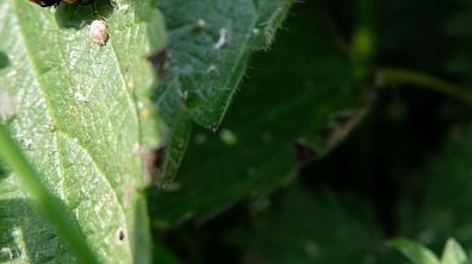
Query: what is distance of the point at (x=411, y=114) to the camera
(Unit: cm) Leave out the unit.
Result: 16.8
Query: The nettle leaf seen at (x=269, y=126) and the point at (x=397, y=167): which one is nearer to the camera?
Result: nettle leaf seen at (x=269, y=126)
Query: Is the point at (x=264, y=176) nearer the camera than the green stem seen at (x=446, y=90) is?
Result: Yes.
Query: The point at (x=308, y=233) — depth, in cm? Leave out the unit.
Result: 15.1
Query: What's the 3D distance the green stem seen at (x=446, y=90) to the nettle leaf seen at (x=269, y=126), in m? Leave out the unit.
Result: 0.031
